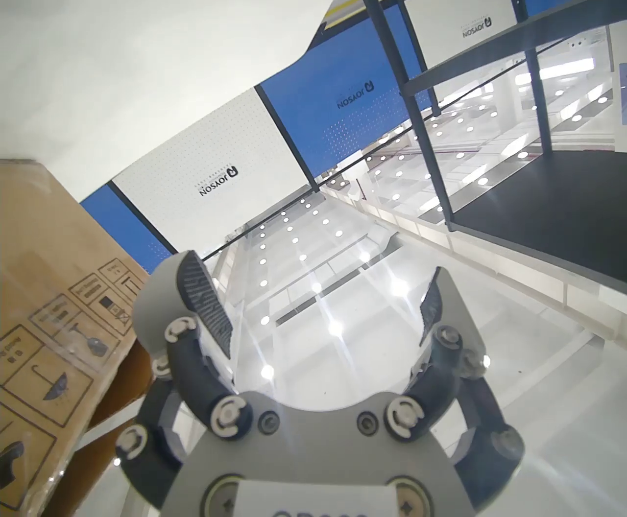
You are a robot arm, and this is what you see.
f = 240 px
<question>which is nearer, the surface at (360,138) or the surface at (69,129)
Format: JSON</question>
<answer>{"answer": "surface at (69,129)"}</answer>
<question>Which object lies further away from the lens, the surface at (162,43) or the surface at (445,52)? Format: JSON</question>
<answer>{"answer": "surface at (445,52)"}</answer>
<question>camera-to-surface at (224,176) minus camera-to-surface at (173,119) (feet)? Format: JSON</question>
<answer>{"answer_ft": 5.8}</answer>
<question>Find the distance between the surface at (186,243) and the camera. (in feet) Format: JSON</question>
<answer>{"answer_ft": 7.3}</answer>
